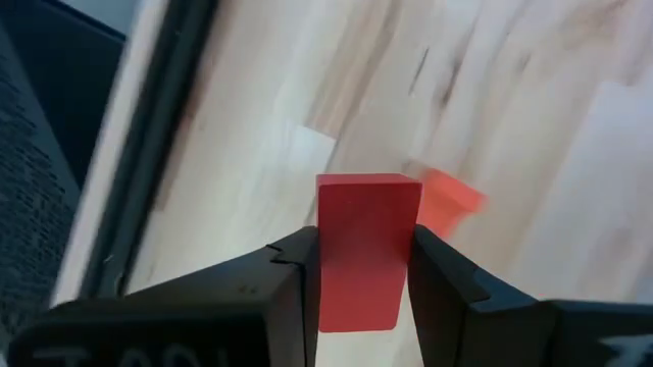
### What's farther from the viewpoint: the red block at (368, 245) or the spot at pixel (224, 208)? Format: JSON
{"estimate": "spot at pixel (224, 208)"}

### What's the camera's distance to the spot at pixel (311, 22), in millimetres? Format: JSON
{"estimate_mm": 197}

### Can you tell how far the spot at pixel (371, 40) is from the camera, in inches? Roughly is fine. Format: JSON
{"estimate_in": 8}

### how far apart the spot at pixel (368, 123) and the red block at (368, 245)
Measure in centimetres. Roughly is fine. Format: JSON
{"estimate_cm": 12}

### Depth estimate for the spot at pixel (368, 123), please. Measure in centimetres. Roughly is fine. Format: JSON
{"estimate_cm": 20}

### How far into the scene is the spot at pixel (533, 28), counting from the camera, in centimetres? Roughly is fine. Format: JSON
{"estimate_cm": 19}

